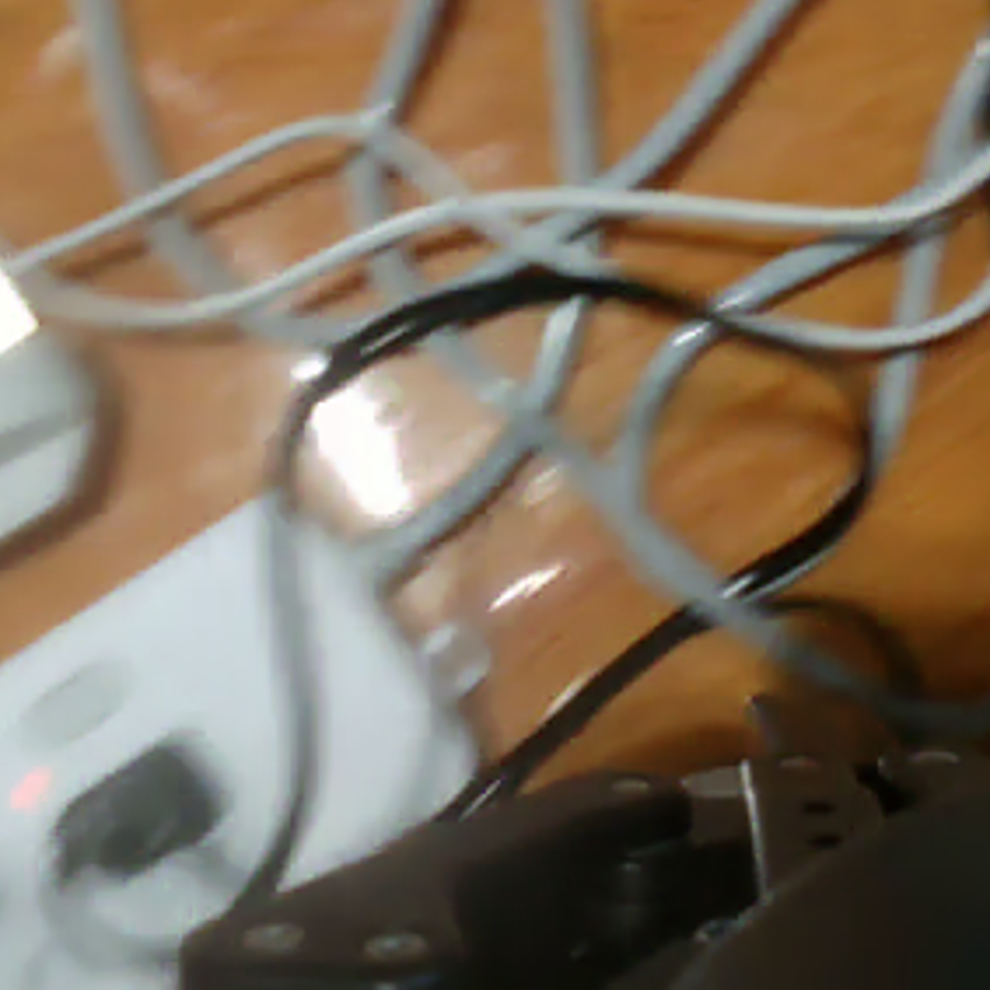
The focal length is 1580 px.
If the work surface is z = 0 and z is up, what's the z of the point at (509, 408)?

0.7 inches.

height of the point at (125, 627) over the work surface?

1.1 inches.

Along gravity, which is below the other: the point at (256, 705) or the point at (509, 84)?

The point at (509, 84).

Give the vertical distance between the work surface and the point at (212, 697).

1.2 inches.

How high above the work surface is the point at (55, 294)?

0.6 inches.

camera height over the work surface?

13.1 inches.

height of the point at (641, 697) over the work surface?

0.0 inches.

